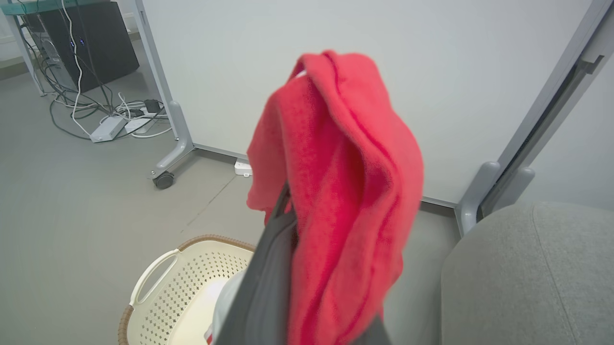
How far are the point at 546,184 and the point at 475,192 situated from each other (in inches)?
6.20

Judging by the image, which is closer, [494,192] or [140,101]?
[494,192]

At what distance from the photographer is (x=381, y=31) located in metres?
0.474

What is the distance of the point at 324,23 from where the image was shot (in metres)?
0.499

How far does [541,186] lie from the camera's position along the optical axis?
0.559 meters

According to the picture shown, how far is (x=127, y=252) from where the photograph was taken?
2.026 feet

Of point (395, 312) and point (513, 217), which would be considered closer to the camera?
point (513, 217)

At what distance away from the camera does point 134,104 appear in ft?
4.053

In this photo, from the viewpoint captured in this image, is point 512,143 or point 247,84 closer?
point 512,143

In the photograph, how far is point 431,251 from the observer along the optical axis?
64.3 centimetres

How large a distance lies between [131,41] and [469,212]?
2.315m

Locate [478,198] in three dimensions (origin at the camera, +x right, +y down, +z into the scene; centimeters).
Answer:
(48.2, 7.4, 63.2)

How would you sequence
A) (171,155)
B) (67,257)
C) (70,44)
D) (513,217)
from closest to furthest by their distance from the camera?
(513,217), (67,257), (171,155), (70,44)

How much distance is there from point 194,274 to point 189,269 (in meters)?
0.027

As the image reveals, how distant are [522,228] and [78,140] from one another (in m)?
1.535

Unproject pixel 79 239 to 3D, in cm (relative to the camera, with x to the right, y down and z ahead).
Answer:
(-64.6, 19.7, 64.1)

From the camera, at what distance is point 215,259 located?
0.517 m

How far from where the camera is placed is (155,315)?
16.91 inches

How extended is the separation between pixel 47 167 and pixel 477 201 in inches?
59.99

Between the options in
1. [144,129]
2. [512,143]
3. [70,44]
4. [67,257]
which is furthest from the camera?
[70,44]

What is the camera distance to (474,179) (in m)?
0.606

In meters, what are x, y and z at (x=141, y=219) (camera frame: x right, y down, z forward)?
(-0.501, 0.147, 0.705)

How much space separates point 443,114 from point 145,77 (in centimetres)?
190.6
